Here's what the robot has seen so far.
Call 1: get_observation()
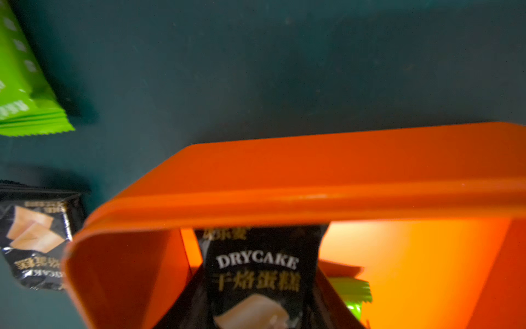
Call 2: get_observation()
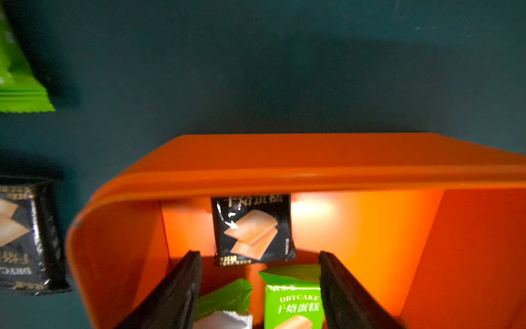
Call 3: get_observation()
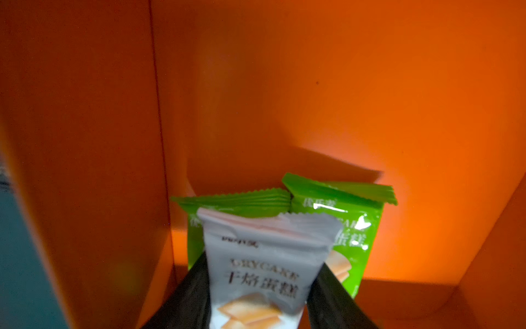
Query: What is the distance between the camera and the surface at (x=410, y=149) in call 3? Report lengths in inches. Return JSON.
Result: {"value_in": 3.5}
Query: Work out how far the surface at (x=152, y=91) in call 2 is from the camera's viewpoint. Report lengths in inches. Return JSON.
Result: {"value_in": 3.7}
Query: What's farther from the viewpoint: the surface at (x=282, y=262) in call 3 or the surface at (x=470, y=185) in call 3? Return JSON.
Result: {"value": "surface at (x=470, y=185) in call 3"}
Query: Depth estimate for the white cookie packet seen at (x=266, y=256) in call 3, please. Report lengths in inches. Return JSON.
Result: {"value_in": 2.6}
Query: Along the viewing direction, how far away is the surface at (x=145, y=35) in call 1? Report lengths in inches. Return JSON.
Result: {"value_in": 3.2}
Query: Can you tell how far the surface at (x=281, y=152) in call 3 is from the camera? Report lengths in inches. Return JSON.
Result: {"value_in": 3.6}
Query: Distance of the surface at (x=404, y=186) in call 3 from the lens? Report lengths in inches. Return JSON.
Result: {"value_in": 3.8}
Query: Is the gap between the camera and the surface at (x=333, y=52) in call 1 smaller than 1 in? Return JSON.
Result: {"value": false}
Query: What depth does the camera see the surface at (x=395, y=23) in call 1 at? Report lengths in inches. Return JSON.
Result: {"value_in": 2.9}
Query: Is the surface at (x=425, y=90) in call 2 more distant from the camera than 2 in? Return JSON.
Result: {"value": true}
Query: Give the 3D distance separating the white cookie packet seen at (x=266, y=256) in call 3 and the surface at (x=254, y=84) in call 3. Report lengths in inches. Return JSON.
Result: {"value_in": 2.6}
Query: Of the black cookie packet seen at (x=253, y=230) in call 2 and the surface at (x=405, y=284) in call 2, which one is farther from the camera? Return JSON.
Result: {"value": "surface at (x=405, y=284) in call 2"}
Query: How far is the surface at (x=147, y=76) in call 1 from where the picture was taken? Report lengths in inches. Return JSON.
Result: {"value_in": 3.4}
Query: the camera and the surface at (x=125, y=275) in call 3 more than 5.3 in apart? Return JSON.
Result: {"value": false}
